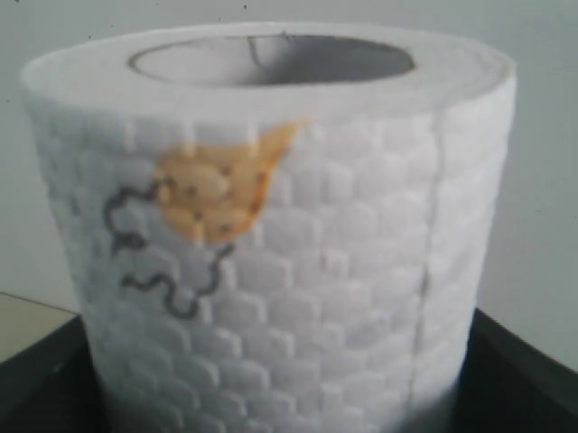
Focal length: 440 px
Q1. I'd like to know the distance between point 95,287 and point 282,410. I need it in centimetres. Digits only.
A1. 3.2

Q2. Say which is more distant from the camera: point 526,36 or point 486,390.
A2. point 526,36

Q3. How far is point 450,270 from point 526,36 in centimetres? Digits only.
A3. 26.9

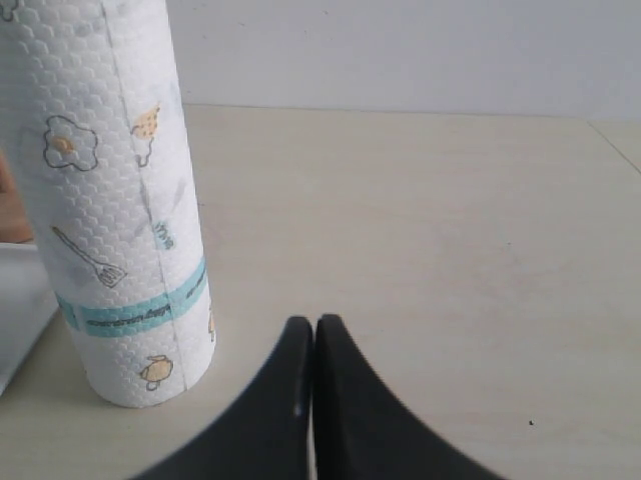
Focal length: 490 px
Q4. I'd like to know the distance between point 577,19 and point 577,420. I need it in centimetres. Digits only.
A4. 48.9

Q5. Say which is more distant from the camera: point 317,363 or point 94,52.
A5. point 94,52

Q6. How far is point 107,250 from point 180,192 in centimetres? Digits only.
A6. 4.3

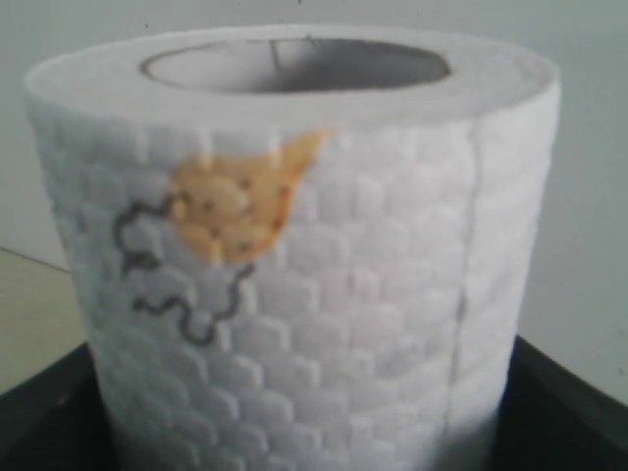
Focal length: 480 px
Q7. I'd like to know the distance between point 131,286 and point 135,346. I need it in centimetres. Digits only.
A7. 1.0

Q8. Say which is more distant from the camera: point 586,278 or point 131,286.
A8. point 586,278

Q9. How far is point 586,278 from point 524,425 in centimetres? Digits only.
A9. 28.2

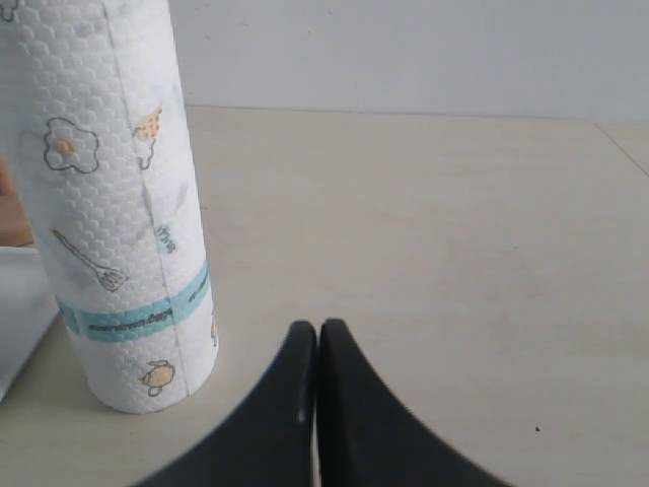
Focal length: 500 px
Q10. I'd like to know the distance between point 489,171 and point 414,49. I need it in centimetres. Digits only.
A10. 18.8

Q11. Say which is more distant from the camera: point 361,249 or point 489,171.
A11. point 489,171

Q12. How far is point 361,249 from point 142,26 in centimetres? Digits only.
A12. 27.2

